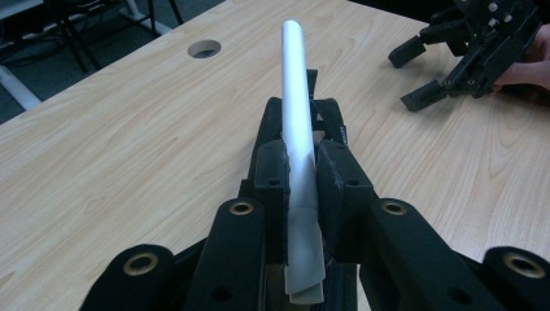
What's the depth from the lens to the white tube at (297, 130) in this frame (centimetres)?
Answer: roughly 12.5 centimeters
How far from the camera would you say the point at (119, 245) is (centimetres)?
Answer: roughly 23.7 centimeters
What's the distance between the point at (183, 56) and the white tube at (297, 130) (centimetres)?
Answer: roughly 33.8 centimeters
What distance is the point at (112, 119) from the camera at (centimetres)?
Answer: roughly 33.0 centimeters
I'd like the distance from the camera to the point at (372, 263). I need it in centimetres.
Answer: roughly 7.3 centimeters
